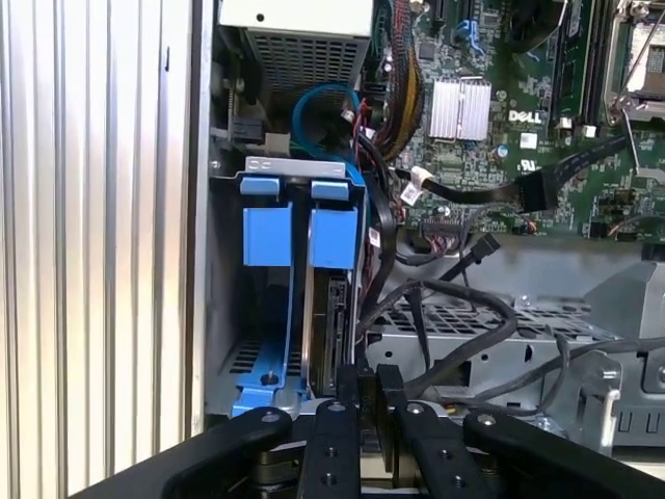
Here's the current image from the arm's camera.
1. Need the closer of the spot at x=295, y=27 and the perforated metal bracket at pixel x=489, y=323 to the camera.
The spot at x=295, y=27
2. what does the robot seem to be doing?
working on the inside of an open computer
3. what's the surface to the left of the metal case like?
pale, ridged and striped
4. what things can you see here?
a green circuit board, a white heatsink, black cables, blue plastic latches, a metal box with a vented side and a black gripper.
